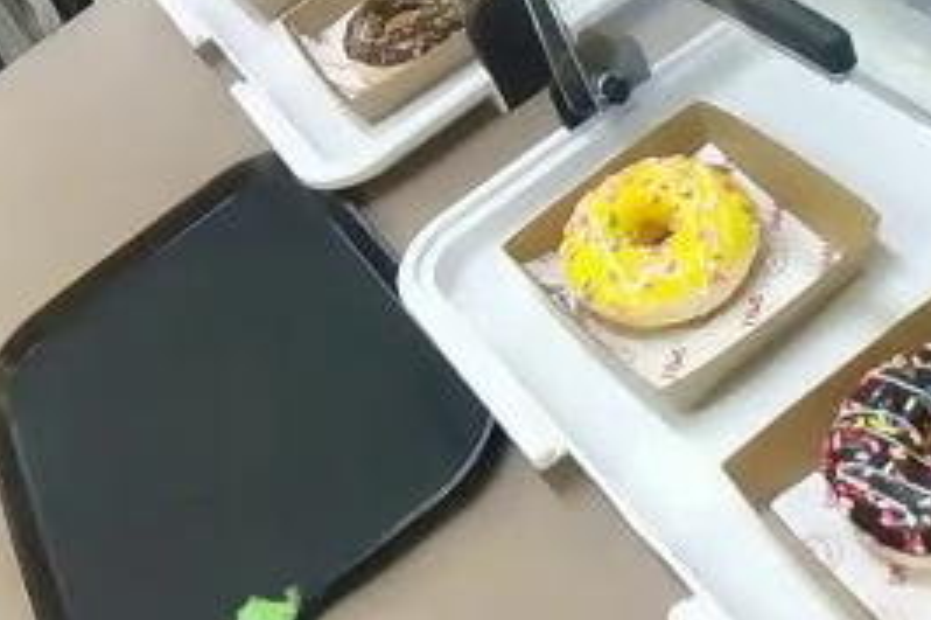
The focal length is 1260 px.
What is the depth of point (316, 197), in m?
0.756
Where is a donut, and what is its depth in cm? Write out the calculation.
Location: (663, 239)
Edges: (561, 243), (761, 243)
Size in the image = 761 - 561 = 200 px
Physical size ≈ 9.4 cm
Distance = focal length * physical size / size in the image = 1260 * 9.4 / 200 = 59.2 cm
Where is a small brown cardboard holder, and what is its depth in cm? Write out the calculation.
Location: (827, 211)
Edges: (588, 338), (797, 158)
Size in the image = sqrt((797 - 588)^2 + (338 - 158)^2) = 276 px
Physical size ≈ 13.0 cm
Distance = focal length * physical size / size in the image = 1260 * 13.0 / 276 = 59.3 cm
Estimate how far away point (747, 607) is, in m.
0.468
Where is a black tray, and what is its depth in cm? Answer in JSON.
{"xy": [229, 422], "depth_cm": 65.0}
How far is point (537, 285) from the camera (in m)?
0.617
